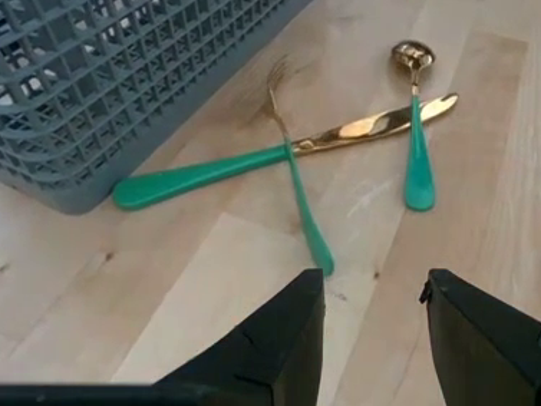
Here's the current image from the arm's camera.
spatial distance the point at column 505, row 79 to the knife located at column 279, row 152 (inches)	7.3
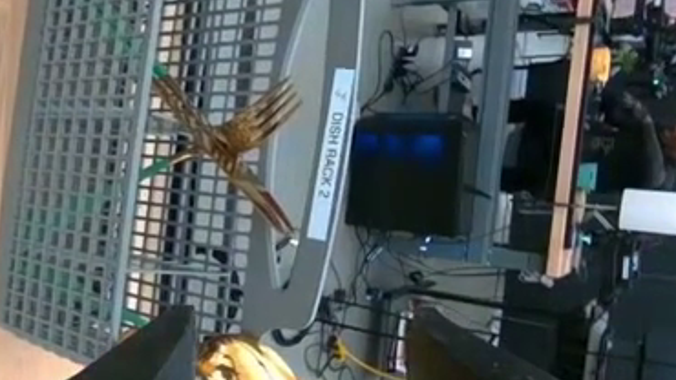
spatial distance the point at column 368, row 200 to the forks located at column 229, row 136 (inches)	83.2
